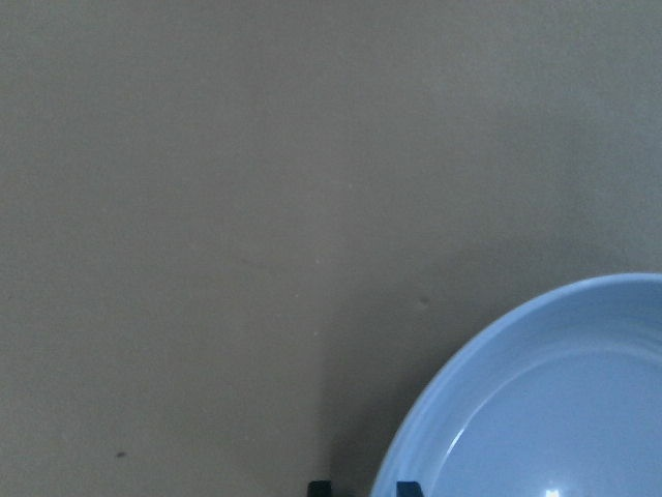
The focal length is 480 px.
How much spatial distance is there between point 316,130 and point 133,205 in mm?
66

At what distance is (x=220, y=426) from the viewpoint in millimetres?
156

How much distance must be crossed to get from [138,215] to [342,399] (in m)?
0.091

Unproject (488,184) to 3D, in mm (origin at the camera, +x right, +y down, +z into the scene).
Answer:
(59, -25, 181)

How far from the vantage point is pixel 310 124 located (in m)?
0.169

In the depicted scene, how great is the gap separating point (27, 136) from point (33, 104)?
11mm

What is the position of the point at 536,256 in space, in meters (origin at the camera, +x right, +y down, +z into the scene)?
(0.078, 0.002, 0.183)

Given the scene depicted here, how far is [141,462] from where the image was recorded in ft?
0.496

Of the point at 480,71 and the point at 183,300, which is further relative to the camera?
the point at 480,71

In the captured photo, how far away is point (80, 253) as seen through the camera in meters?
0.152

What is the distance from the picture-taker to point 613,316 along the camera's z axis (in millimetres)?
172

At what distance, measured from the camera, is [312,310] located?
16.5cm

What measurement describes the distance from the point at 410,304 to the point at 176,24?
0.412 ft

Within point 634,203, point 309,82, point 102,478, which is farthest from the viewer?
point 634,203

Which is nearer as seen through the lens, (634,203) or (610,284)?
(610,284)

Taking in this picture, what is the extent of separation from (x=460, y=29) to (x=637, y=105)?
0.266 feet

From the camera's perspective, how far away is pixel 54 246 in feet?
0.495

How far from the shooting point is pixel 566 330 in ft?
0.559

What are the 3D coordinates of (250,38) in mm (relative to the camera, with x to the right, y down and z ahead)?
(-28, -74, 168)

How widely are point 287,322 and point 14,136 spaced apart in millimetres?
105

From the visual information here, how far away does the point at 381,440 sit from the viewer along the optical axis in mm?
166

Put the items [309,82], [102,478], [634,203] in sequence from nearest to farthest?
[102,478], [309,82], [634,203]

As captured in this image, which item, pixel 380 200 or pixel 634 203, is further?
pixel 634 203
